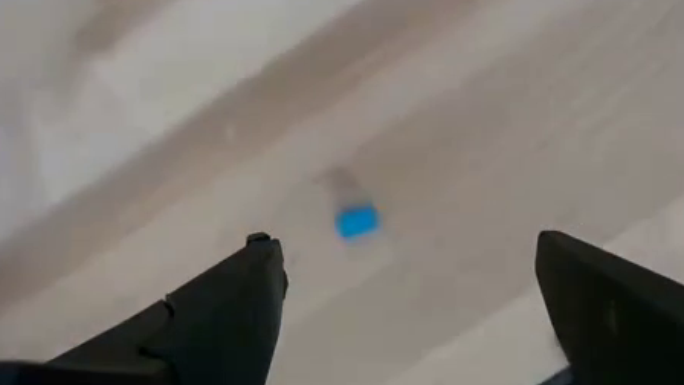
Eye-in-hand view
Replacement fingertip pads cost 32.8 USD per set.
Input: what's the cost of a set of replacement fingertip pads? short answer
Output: 32.8 USD
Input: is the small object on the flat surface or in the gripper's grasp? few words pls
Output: on the flat surface
Input: Is the closest approach of the TCP's axis to the tiny blue block at [358, 222] within 20 millimetres? Answer in JSON.
Output: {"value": false}
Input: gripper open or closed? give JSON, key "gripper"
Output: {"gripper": "open"}
Input: What forward distance along the gripper's pointing direction separates the fingertips from the tiny blue block at [358, 222]? (Unit: millimeters) Answer in JSON.
Output: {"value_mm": 87}
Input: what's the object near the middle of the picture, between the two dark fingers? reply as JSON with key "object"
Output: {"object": "small blue block"}
